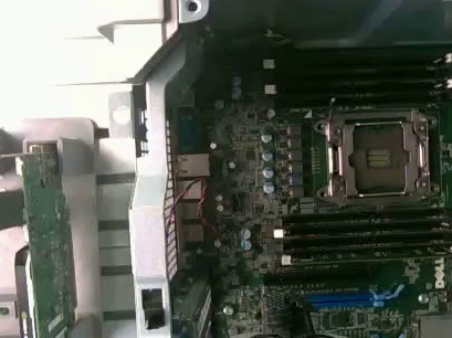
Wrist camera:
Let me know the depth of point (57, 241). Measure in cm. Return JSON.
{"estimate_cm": 34}
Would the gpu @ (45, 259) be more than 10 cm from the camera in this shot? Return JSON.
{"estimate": true}
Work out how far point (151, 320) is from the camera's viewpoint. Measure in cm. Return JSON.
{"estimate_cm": 21}
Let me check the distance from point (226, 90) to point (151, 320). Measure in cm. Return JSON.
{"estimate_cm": 20}
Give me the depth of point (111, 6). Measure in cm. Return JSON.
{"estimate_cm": 21}
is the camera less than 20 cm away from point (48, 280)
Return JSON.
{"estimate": false}
